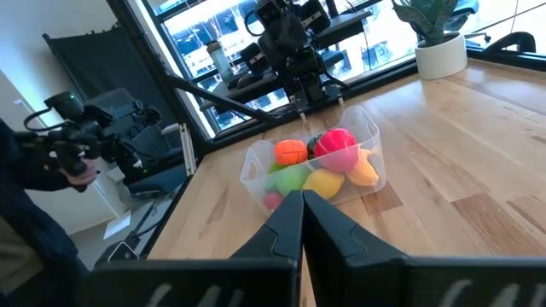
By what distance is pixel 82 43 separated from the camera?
9.286 feet

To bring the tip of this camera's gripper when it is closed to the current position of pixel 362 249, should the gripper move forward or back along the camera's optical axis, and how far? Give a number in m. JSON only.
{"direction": "back", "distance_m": 0.047}

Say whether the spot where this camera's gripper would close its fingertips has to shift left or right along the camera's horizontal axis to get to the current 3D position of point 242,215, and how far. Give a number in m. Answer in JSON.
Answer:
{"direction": "left", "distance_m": 0.066}

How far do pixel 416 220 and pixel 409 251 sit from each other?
44 mm

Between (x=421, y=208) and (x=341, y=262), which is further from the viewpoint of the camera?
(x=421, y=208)

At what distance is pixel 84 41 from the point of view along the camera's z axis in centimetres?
284.1

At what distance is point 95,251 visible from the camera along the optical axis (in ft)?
8.159

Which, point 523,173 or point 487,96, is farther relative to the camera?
point 487,96

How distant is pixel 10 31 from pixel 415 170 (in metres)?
3.547

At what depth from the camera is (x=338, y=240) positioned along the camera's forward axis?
0.066 m

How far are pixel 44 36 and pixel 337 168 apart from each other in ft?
11.450

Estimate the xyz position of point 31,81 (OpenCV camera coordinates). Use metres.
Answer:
(-2.284, -0.682, 2.559)

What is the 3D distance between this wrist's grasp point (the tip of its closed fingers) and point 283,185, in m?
0.258

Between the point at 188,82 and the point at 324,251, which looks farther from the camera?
the point at 188,82

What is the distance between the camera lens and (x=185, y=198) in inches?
24.01

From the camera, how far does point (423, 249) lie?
0.916 feet

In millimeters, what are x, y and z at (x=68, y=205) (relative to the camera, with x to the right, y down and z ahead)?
(-2191, 543, 2900)

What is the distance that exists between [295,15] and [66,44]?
126.19 inches

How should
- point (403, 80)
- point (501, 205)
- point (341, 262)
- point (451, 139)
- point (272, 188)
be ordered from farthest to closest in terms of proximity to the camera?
point (403, 80), point (451, 139), point (272, 188), point (501, 205), point (341, 262)

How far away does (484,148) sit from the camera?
0.368 m

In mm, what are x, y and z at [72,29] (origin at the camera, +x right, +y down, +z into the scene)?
(-2093, -1290, 2827)

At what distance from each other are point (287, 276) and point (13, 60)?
351.1 cm

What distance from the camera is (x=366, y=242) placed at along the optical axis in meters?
0.065

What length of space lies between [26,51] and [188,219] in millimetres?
3174

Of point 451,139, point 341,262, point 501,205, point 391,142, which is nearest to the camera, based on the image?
point 341,262

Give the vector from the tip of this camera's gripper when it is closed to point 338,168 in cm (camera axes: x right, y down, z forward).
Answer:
(7.0, -0.1, 25.0)

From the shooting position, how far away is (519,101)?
1.417 feet
